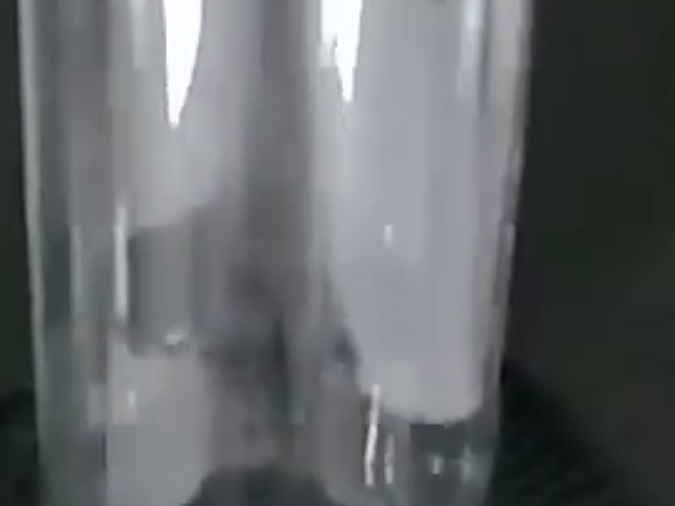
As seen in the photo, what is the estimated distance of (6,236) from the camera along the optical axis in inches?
5.03

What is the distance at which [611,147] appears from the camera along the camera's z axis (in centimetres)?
12.6

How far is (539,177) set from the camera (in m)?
0.127

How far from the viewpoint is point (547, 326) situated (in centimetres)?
13.6

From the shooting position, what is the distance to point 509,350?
0.138 metres

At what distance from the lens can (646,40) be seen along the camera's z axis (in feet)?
0.394

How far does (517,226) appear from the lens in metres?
0.130

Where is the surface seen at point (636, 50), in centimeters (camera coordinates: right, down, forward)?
(3.1, -2.1, 12.0)

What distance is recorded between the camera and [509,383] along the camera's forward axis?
0.455 ft

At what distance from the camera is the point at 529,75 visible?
0.398 feet
